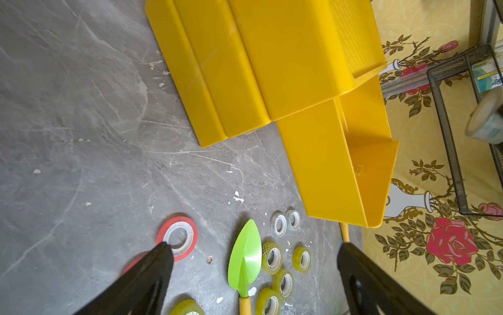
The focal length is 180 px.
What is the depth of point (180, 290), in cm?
23.3
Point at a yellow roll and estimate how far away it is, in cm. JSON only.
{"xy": [271, 268], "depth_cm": 32.7}
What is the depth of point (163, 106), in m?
0.26
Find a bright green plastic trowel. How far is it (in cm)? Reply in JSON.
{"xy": [245, 261], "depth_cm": 30.3}
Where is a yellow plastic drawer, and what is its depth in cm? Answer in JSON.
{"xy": [341, 148], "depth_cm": 13.7}
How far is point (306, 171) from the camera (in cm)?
16.8
